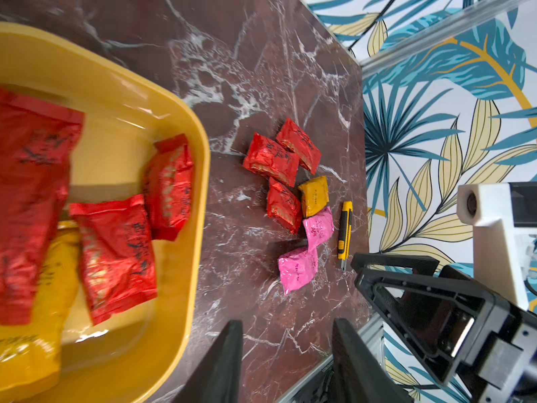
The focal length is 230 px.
Ignoring left-right and up-down, how far ahead of the fingers along the gripper's pointing direction is the yellow tea bag near x=313, y=189?
=> I'd say 31.1 cm.
Please report the distance between the fingertips and the red sachet near x=118, y=266.
=> 17.2 cm in a straight line.
What's the along-axis gap between the gripper tips and the pink tea bag near x=299, y=262?
=> Roughly 22.4 cm ahead of the tips.
Is the yellow tea bag near x=313, y=189 sitting left or right of the fingertips?
=> Going by the photo, right.
Which way must you shift to be aligned with the pink tea bag near x=299, y=262: left or right?
=> Right for the pink tea bag near x=299, y=262.
